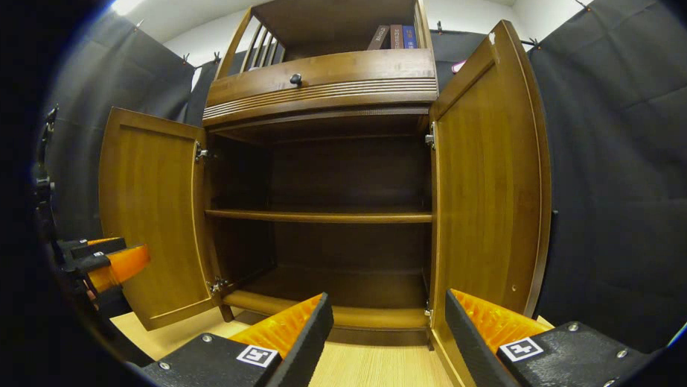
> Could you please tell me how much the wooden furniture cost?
The photo can't tell me that.
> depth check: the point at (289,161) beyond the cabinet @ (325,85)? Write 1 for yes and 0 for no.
1
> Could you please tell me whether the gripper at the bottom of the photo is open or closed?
It is open.
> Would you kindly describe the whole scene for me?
A brown wooden cabinet stands on a light wood-look floor with both of its doors swung open, showing two empty shelf spaces. Above them are a drawer with a dark round knob and an open compartment holding a few books. Dark fabric hangs on both sides, and orange-and-black gripper fingers reach in from the bottom.
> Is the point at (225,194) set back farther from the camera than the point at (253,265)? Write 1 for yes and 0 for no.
0
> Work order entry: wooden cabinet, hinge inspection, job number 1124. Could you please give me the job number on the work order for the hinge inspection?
Job number 1124.
